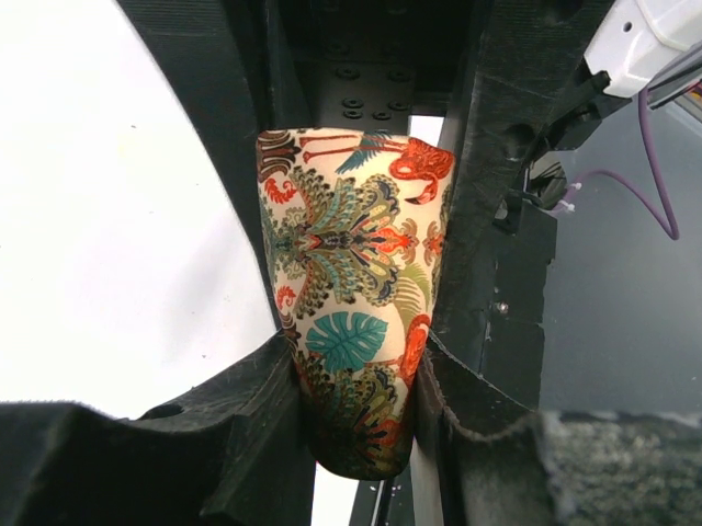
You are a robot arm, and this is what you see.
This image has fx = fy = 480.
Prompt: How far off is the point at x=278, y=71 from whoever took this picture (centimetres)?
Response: Roughly 12.0 cm.

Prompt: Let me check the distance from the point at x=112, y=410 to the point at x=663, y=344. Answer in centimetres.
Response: Looks like 56.9 cm.

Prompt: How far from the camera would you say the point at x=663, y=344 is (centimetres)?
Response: 53.8 cm or so.

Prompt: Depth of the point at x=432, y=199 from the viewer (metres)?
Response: I'd say 0.105 m.

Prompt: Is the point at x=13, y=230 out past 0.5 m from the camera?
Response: No.

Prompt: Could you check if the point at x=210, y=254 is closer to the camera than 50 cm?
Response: Yes.

